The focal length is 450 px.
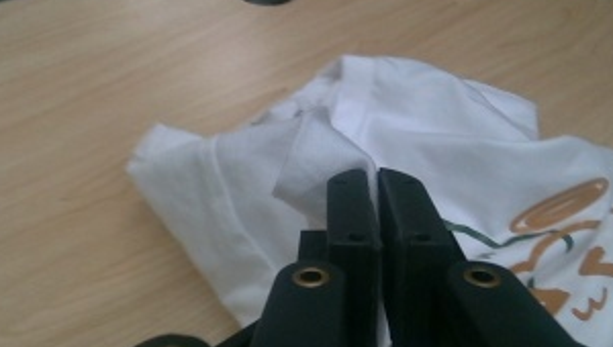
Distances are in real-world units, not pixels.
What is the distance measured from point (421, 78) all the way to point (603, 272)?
0.13 m

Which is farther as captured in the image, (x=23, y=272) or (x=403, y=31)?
(x=403, y=31)

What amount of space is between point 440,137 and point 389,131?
2.6 centimetres

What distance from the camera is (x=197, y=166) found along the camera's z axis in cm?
17.2

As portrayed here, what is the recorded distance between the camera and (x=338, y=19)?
0.32 meters

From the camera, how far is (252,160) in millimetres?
163

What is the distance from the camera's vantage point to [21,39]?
0.940 ft

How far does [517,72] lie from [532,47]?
3.7 cm

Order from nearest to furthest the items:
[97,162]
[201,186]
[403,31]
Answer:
1. [201,186]
2. [97,162]
3. [403,31]

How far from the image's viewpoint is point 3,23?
297 millimetres

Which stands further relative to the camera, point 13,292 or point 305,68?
point 305,68

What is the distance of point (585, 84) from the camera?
29.2 cm

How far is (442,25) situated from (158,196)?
0.25m

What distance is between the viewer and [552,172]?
0.19 meters

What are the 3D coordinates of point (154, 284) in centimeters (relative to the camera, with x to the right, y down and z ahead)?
(-6.3, 4.6, 18.5)

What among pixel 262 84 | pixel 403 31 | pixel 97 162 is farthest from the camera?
pixel 403 31

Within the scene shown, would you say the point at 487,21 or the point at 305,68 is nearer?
the point at 305,68

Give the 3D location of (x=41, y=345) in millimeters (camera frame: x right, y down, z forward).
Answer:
(-99, 65, 168)

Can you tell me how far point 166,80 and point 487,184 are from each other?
0.19m

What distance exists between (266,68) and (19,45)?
6.04 inches

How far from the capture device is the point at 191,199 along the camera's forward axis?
176mm

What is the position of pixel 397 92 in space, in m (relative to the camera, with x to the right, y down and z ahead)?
(0.049, -0.043, 0.235)

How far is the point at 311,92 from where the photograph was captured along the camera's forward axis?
257 mm
